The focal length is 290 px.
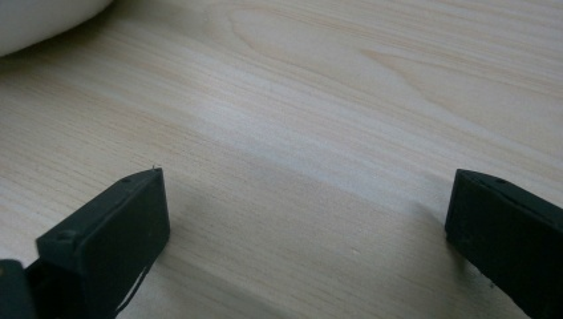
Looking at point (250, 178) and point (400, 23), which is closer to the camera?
point (250, 178)

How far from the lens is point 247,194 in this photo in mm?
103

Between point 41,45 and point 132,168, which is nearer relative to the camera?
point 132,168

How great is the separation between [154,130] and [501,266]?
0.391ft

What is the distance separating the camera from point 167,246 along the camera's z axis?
0.095m

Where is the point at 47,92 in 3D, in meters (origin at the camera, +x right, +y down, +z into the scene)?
(-0.102, -0.029, 0.125)

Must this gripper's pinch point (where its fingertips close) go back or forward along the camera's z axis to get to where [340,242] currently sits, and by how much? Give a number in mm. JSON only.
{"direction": "back", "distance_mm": 17}

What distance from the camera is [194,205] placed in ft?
0.332

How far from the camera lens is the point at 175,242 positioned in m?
0.095

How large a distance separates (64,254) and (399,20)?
0.161 metres

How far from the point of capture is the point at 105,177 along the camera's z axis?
0.348 ft

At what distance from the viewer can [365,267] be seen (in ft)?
0.300

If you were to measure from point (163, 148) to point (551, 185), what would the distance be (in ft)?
0.473

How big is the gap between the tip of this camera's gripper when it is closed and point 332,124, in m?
0.024

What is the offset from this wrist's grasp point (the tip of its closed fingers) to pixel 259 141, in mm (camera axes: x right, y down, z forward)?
(-17, -13, 0)

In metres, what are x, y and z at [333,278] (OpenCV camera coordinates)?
(0.017, 0.037, 0.090)

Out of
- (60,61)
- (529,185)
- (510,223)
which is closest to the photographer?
(510,223)

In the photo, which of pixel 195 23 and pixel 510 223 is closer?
pixel 510 223

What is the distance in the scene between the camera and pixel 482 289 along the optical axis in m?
0.087

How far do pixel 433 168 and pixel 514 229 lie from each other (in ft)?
0.149

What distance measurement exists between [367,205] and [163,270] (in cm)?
7.1

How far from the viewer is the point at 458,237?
0.262 ft

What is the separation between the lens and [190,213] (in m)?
0.100

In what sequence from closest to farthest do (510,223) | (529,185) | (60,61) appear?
(510,223)
(529,185)
(60,61)

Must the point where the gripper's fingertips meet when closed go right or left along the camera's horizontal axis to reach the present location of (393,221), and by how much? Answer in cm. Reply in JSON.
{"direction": "right", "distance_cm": 3.0}

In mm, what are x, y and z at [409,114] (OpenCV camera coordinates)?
(53, -18, 118)

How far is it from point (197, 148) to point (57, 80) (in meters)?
0.076
